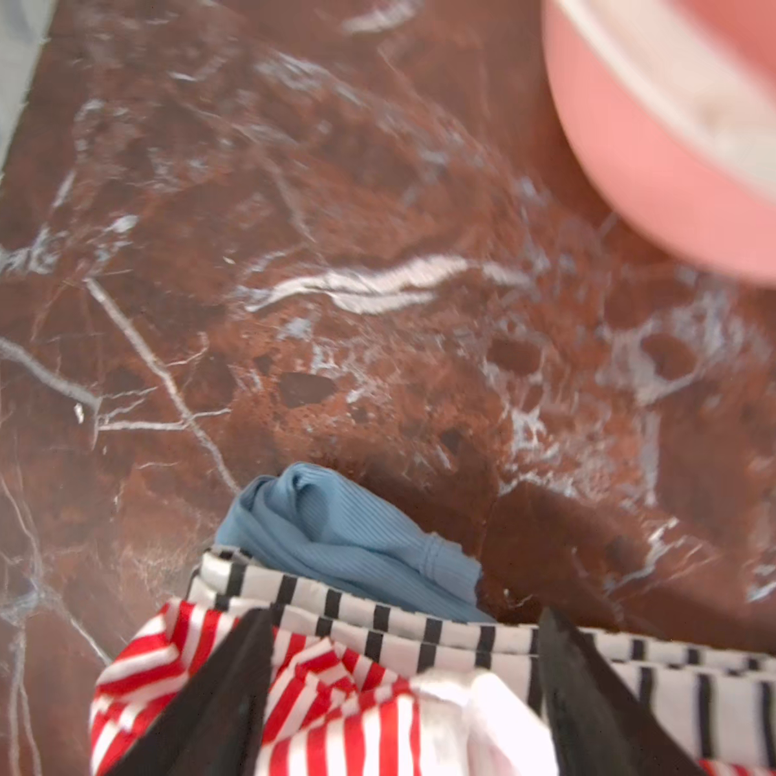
The distance from the gripper fingertips to the plain blue garment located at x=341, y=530 is what (centimetres)? No need to be exact. Number only. 7
